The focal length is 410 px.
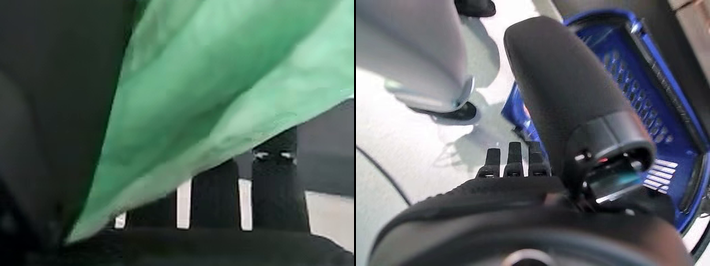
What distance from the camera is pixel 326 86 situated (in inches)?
3.35

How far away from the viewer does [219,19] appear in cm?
8.5

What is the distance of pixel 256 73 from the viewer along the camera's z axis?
89 millimetres

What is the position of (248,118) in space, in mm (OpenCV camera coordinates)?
(15, -3, 87)

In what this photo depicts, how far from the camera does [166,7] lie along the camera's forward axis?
3.38 inches

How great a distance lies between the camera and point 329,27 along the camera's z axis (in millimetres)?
84

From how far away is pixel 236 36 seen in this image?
0.086 metres

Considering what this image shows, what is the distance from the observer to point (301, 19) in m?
0.086

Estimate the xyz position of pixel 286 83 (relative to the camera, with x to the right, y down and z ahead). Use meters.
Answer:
(0.023, -0.010, 0.085)

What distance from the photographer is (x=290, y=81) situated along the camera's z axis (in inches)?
3.35

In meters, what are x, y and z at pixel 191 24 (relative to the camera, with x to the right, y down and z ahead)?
(0.003, -0.023, 0.085)

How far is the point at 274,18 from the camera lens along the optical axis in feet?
0.281
